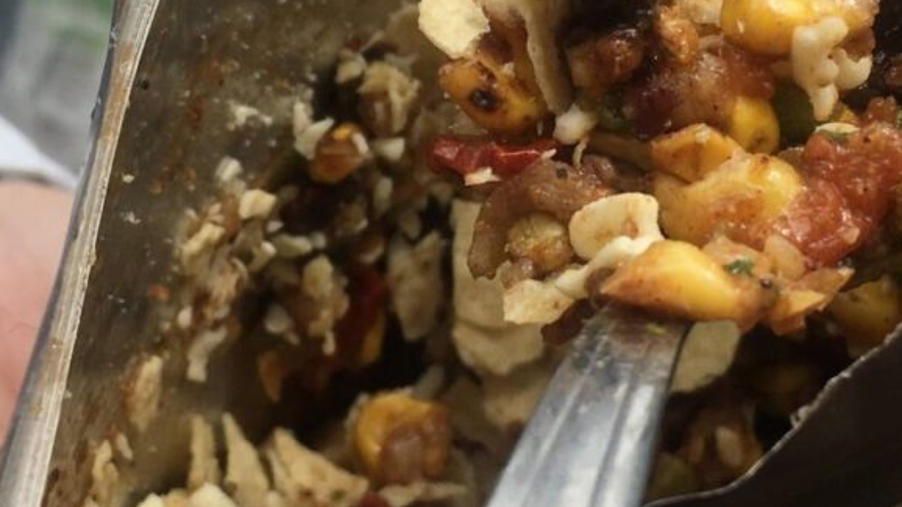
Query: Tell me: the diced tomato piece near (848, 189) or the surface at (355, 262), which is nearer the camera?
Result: The diced tomato piece near (848, 189)
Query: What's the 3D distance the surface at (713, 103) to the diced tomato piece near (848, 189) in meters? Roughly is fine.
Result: 0.01 meters
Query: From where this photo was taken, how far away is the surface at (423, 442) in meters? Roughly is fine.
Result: 0.16 meters
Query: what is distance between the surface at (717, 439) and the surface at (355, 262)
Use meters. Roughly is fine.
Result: 0.04 meters
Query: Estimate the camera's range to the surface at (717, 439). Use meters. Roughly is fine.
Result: 0.14 meters
